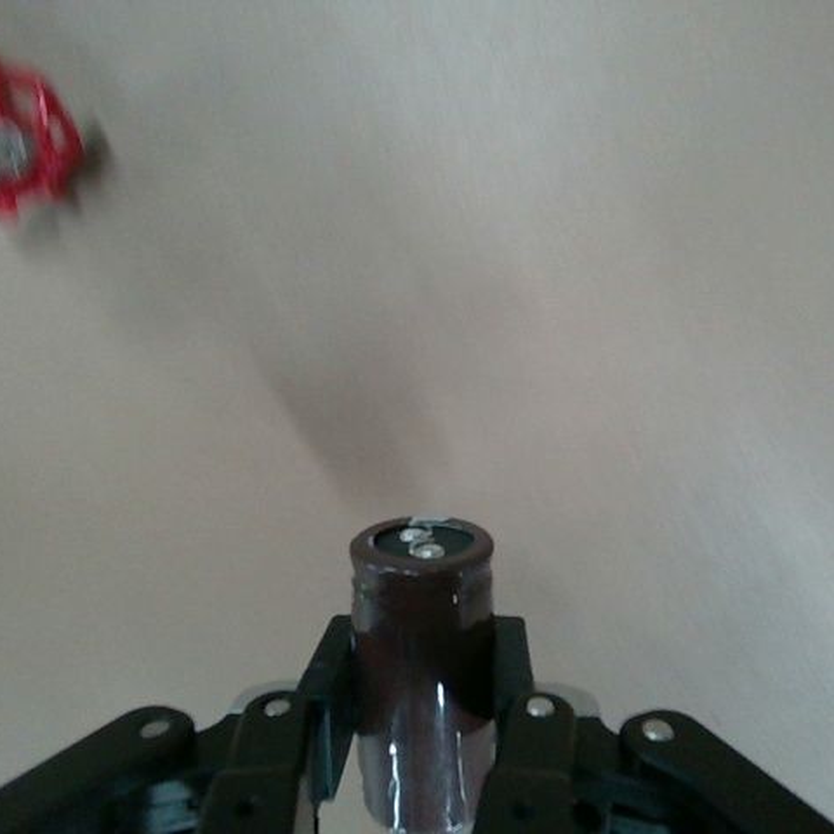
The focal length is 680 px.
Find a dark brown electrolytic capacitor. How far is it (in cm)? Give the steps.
Position in the image: (421, 569)
Edges: (358, 675), (490, 674)
Size in the image = √((490 - 358)² + (675 - 674)²) = 132 px
True size ≈ 2.7 cm
Distance = focal length · true size / size in the image = 680 · 2.7 / 132 = 13.9 cm
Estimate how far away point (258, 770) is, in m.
0.094
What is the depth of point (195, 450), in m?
0.248
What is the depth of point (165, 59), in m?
0.219
